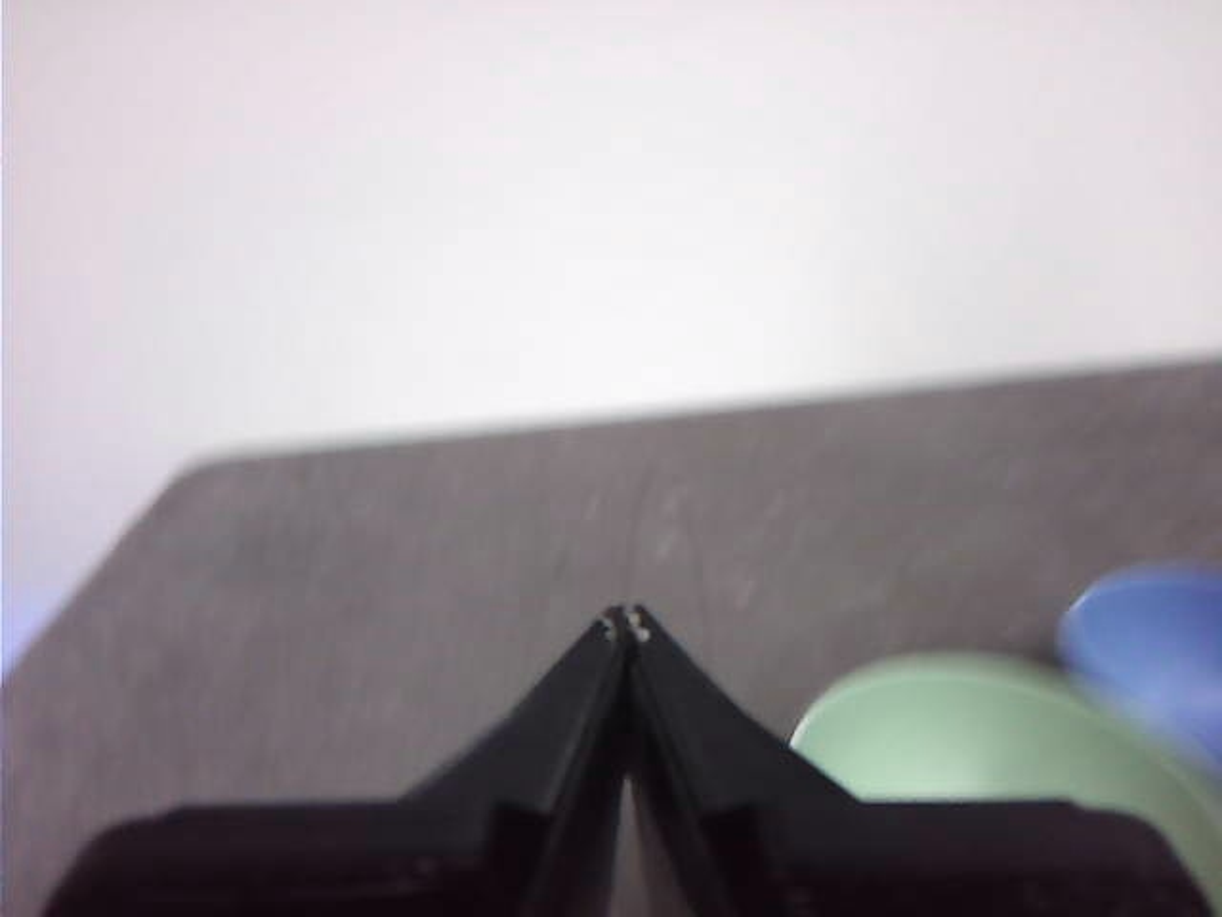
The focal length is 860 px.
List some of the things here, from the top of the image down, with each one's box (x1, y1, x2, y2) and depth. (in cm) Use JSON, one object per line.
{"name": "blue bowl", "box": [1060, 565, 1222, 772], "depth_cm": 44.3}
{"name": "green bowl", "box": [790, 653, 1222, 915], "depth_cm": 38.0}

